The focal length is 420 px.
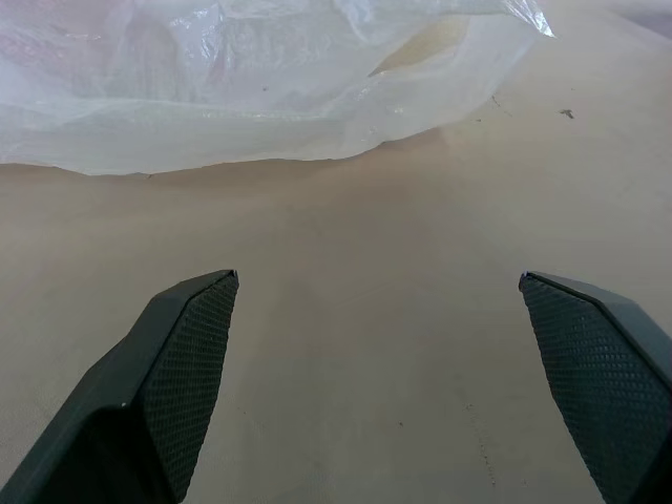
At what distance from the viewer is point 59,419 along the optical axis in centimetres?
5.6

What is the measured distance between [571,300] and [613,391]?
0.062 feet

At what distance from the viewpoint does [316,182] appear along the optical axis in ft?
0.496

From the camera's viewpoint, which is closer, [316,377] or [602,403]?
[602,403]

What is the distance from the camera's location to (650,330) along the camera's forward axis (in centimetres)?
6.9

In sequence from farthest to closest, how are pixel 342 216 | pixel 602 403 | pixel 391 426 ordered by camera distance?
1. pixel 342 216
2. pixel 391 426
3. pixel 602 403

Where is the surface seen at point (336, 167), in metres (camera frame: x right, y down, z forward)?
(0.001, -0.034, 0.156)

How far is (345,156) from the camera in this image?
0.161 m

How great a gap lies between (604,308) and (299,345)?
0.221ft

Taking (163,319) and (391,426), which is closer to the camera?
(163,319)

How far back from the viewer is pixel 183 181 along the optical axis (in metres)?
0.144

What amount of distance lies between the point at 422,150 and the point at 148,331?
0.437ft

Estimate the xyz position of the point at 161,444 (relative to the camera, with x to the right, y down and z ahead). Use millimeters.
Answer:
(-26, 28, 62)

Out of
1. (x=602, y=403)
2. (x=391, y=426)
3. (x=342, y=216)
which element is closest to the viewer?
(x=602, y=403)

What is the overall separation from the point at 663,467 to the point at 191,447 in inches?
2.83

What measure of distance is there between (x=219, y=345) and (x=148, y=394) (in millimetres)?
29

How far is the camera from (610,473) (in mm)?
69

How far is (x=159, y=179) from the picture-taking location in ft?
0.472

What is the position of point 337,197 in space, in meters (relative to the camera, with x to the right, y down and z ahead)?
(0.002, -0.021, 0.149)

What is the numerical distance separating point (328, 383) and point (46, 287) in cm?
8.6

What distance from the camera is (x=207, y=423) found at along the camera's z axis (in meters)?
0.077

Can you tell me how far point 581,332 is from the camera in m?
0.077
